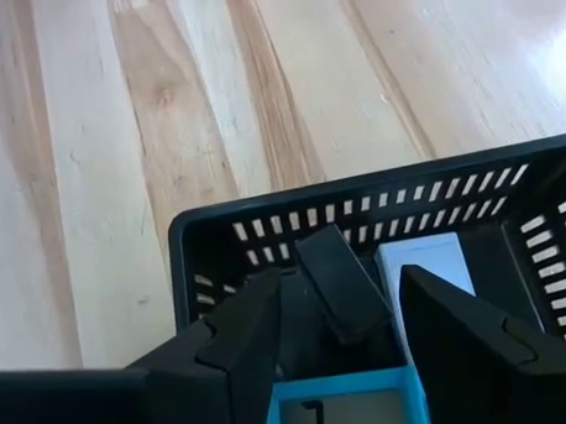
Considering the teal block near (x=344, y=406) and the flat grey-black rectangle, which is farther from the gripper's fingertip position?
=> The teal block
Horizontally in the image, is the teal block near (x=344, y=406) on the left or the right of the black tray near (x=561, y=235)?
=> Left
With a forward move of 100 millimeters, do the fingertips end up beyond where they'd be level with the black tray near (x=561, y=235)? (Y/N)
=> Y
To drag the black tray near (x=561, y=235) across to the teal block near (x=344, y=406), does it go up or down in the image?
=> Down
